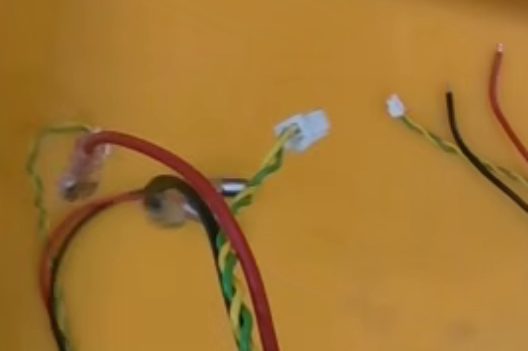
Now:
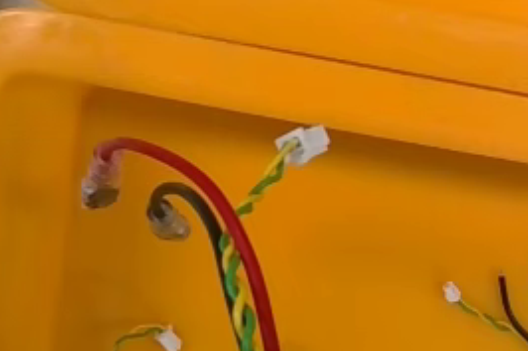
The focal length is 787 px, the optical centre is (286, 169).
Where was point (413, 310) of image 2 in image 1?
[355, 124]
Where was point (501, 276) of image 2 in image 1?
[449, 92]
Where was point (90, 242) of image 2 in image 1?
[19, 36]
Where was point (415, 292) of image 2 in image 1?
[358, 105]
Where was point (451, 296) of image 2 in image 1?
[395, 110]
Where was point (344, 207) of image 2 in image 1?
[286, 8]
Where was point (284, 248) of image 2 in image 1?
[222, 50]
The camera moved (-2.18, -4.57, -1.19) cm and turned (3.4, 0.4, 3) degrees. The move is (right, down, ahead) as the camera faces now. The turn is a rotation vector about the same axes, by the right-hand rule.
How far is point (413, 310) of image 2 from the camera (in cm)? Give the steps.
In image 1: (355, 124)
Lens distortion: small
Without the rotation = (355, 124) rotated by (-3.4, -0.4, -3) degrees = (348, 167)
Parallax in y = 167 - 310 = -143 px
Pixels from centre = 167 - 169 = -2 px
Depth = (focal length * move down - pixels from centre * move ahead) / parallax = (787 * (-4.57) - (-2) * (-1.19)) / (-143) = (-3596.59 - 2.38) / (-143) = -3598.97 / (-143) = 25.2 cm
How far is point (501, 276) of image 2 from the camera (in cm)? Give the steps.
In image 1: (449, 92)
Lens distortion: small
Without the rotation = (449, 92) rotated by (-3.4, -0.4, -3) degrees = (440, 131)
Parallax in y = 131 - 276 = -145 px
Pixels from centre = 131 - 169 = -38 px
Depth = (focal length * move down - pixels from centre * move ahead) / parallax = (787 * (-4.57) - (-38) * (-1.19)) / (-145) = (-3596.59 - 45.22) / (-145) = -3641.81 / (-145) = 25.1 cm
